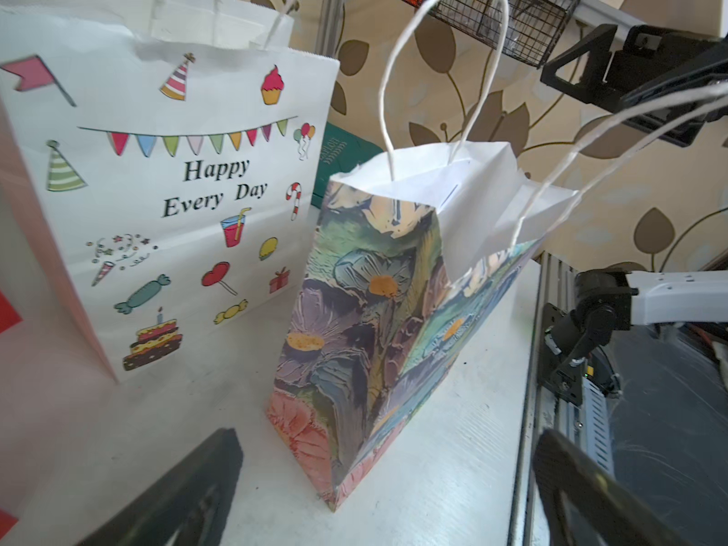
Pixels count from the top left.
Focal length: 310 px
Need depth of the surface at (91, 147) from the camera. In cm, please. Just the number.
18.2
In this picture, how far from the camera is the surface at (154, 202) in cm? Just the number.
22.4
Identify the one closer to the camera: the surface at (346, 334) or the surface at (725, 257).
surface at (346, 334)
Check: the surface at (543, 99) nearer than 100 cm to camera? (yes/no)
Yes
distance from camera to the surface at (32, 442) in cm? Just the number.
26.2
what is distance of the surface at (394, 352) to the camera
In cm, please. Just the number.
15.5
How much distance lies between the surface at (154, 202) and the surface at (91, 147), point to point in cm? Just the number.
4.7
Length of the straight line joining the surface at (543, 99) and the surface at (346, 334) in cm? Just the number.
69.5
